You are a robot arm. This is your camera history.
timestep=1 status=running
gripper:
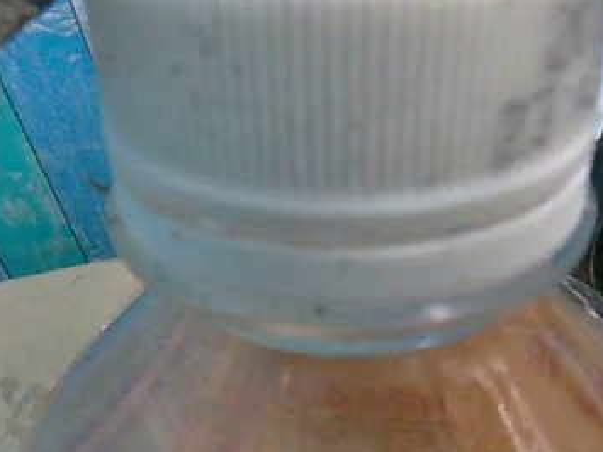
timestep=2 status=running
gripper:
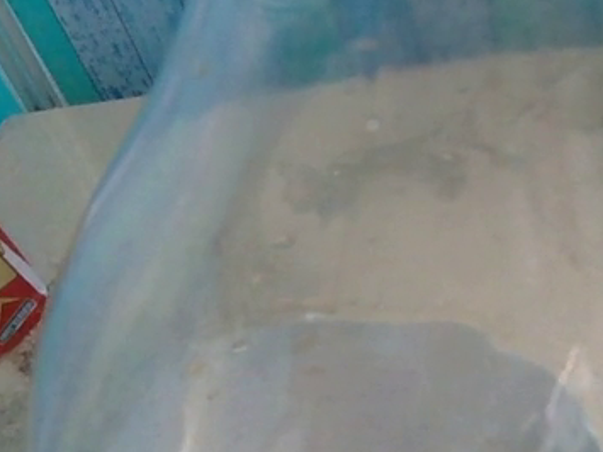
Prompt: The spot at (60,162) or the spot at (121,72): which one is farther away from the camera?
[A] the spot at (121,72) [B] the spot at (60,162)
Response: [A]

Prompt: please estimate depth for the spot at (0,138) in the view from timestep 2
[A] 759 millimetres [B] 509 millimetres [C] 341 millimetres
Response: [A]

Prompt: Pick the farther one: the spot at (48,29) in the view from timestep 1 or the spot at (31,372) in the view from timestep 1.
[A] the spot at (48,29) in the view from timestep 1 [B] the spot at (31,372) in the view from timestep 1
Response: [A]

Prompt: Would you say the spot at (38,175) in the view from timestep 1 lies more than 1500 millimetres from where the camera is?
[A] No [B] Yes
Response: [A]

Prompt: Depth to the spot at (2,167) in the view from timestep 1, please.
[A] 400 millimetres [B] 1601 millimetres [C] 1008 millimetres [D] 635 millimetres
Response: [D]

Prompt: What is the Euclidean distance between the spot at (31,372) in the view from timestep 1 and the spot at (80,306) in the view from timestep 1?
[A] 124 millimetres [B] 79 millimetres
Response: [B]

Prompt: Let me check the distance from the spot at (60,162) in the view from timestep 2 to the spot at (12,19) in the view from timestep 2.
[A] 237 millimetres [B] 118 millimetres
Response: [A]

